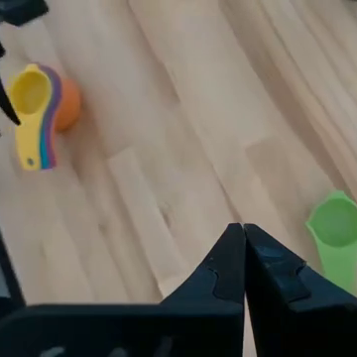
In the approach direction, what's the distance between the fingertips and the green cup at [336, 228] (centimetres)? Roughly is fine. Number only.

24

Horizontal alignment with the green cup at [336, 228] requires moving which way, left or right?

right

